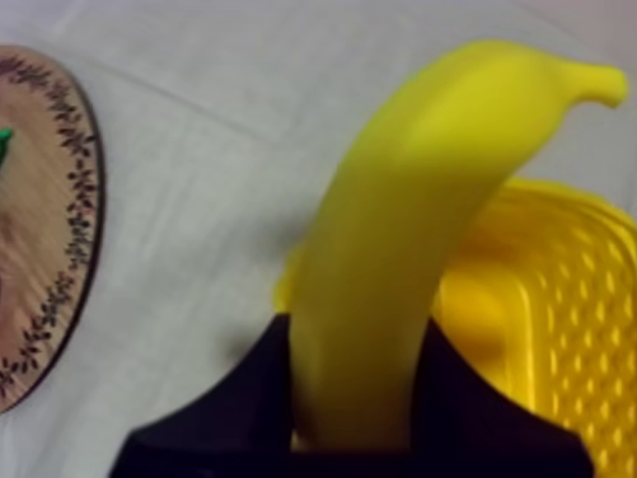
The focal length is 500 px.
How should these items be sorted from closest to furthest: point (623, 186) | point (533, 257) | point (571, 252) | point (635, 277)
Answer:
1. point (635, 277)
2. point (571, 252)
3. point (533, 257)
4. point (623, 186)

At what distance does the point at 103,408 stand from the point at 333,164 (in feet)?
0.719

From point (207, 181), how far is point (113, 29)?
15.7 cm

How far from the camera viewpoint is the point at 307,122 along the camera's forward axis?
1.044 feet

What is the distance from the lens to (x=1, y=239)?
1.011ft

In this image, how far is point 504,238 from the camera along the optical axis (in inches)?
10.49

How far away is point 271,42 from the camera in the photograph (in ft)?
1.086

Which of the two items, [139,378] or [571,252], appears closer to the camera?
[571,252]

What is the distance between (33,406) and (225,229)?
0.614 ft

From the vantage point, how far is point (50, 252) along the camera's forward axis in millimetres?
298

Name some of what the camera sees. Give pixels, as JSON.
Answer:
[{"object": "banana", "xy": [413, 254]}]

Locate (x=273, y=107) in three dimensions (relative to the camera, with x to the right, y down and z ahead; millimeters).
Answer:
(-31, -87, 321)

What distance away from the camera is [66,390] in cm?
29.0

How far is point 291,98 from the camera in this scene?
1.057ft

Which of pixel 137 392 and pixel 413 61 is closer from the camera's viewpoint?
pixel 137 392

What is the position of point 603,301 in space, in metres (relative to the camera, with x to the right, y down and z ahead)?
(0.151, 0.034, 0.230)

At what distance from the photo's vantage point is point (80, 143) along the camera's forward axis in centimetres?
30.8

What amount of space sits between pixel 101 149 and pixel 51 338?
133 millimetres
